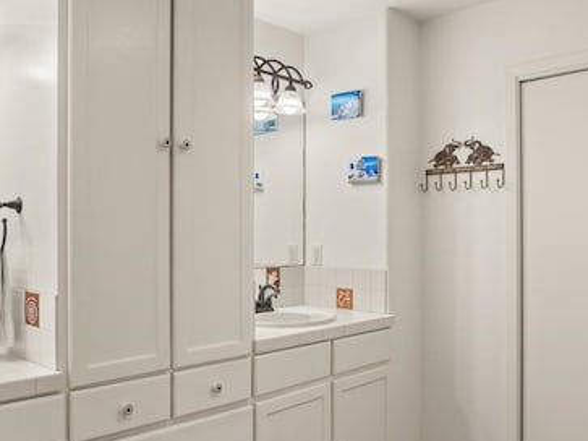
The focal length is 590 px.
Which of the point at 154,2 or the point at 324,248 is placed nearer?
the point at 154,2

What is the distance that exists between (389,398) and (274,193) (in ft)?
3.93

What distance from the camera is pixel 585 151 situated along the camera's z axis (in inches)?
113

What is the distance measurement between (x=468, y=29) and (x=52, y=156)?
7.60ft

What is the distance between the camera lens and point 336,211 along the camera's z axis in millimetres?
3242

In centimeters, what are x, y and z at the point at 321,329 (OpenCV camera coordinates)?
(11, 48, 259)

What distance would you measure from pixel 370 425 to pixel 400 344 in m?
0.47

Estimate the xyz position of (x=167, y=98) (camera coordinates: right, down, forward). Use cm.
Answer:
(-43, -42, 201)

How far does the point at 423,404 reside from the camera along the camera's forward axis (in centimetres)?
327

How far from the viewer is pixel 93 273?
1.74 meters

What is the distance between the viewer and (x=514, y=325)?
2996 millimetres

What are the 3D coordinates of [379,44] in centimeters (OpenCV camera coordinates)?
(42, -88, 314)

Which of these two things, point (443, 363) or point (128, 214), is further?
point (443, 363)

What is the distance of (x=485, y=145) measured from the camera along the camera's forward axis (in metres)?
3.13

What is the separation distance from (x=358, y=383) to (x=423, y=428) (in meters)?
0.70

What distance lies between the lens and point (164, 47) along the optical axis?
1998 mm

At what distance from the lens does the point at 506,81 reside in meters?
3.08

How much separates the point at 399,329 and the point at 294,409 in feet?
2.93

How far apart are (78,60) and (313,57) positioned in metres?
1.85

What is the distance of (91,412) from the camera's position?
170 centimetres

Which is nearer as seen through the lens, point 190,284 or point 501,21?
point 190,284

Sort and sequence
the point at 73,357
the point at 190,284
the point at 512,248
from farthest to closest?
the point at 512,248
the point at 190,284
the point at 73,357

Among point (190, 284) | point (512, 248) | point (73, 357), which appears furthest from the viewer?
point (512, 248)
